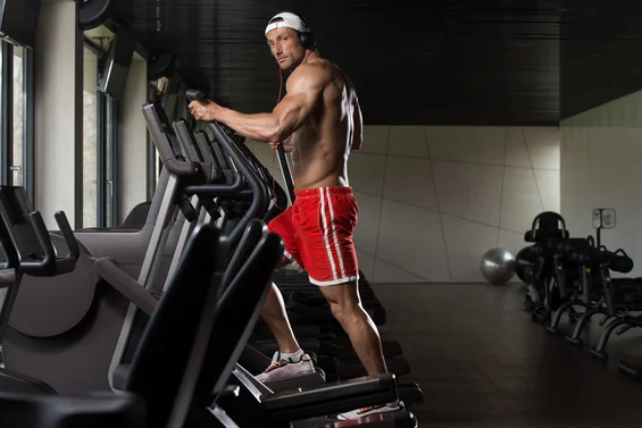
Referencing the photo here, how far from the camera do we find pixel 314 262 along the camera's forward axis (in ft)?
9.64

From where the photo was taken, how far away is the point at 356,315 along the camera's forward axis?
2.91 meters

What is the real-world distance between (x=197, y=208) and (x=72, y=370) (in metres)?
0.88

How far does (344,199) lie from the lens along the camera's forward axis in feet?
9.86

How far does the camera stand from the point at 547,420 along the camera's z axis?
146 inches

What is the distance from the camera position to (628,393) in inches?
172

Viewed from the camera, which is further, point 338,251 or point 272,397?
point 338,251

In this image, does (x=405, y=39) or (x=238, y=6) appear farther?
(x=405, y=39)

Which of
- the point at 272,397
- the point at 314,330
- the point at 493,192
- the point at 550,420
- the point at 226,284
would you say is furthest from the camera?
the point at 493,192

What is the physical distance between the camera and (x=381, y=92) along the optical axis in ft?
31.8

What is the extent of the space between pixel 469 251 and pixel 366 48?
19.1 ft

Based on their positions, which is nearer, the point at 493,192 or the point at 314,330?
the point at 314,330

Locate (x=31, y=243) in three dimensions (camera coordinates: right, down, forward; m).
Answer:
(-0.57, 0.06, 1.62)

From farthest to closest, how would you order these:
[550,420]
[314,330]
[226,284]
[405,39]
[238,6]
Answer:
1. [405,39]
2. [238,6]
3. [314,330]
4. [550,420]
5. [226,284]

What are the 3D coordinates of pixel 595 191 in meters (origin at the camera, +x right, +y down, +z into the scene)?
(3.41, -0.28, 10.21)

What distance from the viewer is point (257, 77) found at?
28.9ft

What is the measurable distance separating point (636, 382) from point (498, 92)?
5.60m

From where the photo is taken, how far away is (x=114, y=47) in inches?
245

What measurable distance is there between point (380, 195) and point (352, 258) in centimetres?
950

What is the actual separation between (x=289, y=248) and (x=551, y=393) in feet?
6.51

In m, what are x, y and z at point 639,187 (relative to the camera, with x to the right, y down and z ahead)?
(3.42, -0.28, 8.86)

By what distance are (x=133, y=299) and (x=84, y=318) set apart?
20cm

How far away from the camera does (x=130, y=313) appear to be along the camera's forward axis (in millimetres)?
2529
